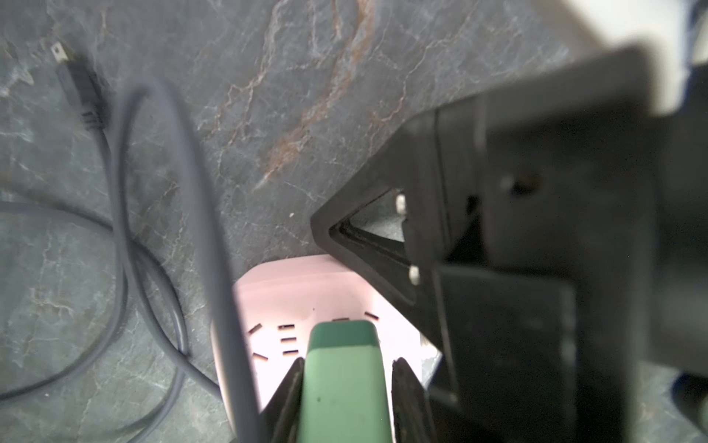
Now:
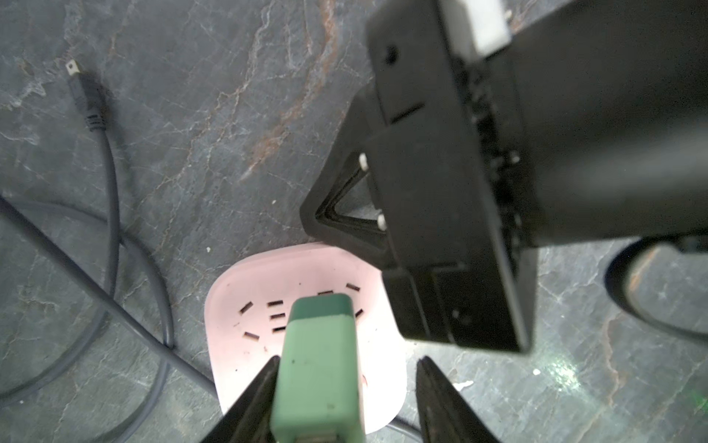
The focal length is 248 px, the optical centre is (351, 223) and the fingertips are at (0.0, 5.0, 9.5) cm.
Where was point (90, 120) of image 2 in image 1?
[85, 118]
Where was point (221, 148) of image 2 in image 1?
[233, 152]
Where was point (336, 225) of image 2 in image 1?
[353, 246]
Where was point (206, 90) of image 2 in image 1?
[215, 82]
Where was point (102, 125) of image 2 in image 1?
[99, 124]
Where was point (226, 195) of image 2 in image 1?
[239, 205]
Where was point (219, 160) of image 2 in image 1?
[232, 166]
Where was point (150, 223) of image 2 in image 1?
[159, 232]
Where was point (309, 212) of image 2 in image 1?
[324, 229]
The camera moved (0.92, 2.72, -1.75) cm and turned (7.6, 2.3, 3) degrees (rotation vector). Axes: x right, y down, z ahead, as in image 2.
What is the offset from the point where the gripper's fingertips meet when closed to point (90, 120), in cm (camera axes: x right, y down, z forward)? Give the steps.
Match in image 1: (85, 118)
Lens distortion: small
Corrected for the turn = (85, 118) rotated by (-7.6, -2.3, -3) degrees = (71, 165)
Parallax in y = 165 - 120 = 45 px
Pixels from centre = 165 - 223 = -58 px
Depth = (focal length · move down - pixels from centre · move ahead) / parallax = (248 · 2.72 - (-58) · (-1.75)) / 45 = (674.56 - 101.5) / 45 = 573.06 / 45 = 12.7 cm
Right of the camera ≈ -13.4 cm
Down from the camera ≈ -5.0 cm
From the fingertips = (right, down, depth) - fingertips = (-13.4, -5.0, 12.7) - (0.0, 5.0, 9.5) = (-13.4, -10.0, 3.2) cm
Between the fingers? no
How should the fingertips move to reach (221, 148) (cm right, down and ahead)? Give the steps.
Match in image 1: (233, 152)
Lens distortion: small
Corrected for the turn = (233, 152) rotated by (-7.6, -2.3, -3) degrees = (221, 192)
Parallax in y = 192 - 148 = 44 px
Pixels from centre = 192 - 223 = -31 px
Depth = (focal length · move down - pixels from centre · move ahead) / parallax = (248 · 2.72 - (-31) · (-1.75)) / 44 = (674.56 - 54.25) / 44 = 620.31 / 44 = 14.1 cm
Right of the camera ≈ -7.4 cm
Down from the camera ≈ -4.0 cm
From the fingertips = (right, down, depth) - fingertips = (-7.4, -4.0, 14.1) - (0.0, 5.0, 9.5) = (-7.4, -9.0, 4.6) cm
Between the fingers? no
